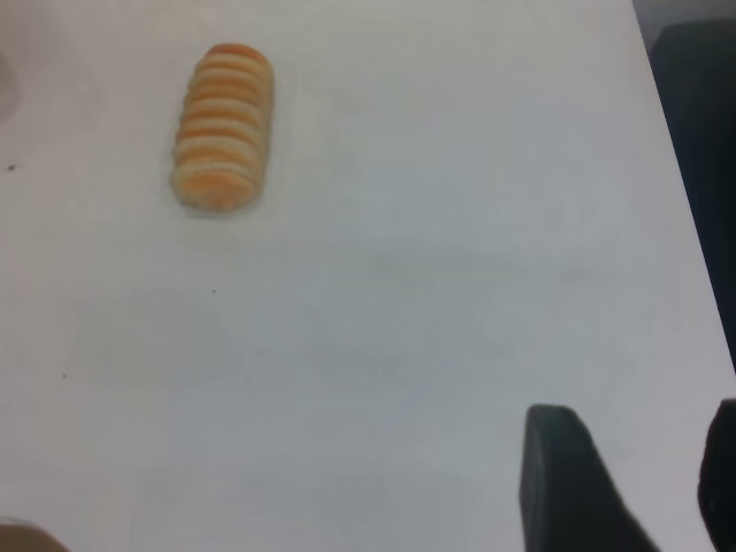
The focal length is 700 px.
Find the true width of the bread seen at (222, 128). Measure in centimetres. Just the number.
6.6

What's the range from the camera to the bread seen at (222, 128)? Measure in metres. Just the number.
0.495

